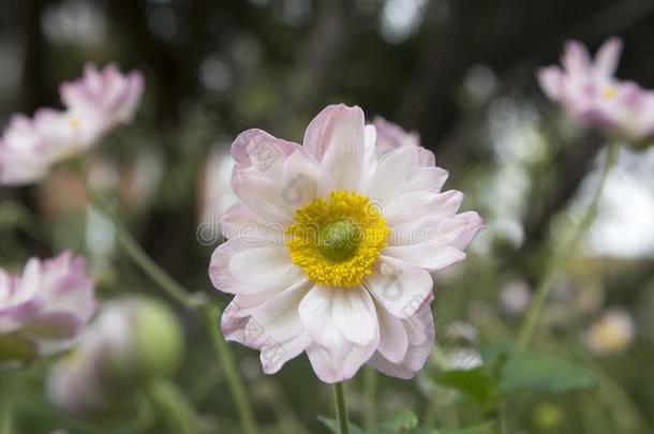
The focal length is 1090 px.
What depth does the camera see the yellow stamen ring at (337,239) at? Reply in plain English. 25.8 cm, roughly.
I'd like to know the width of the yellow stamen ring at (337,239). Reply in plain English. That'd be about 2.3 cm.
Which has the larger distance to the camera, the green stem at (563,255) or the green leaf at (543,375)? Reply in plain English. The green stem is farther.
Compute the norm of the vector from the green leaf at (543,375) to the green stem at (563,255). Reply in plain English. ~6.0 cm
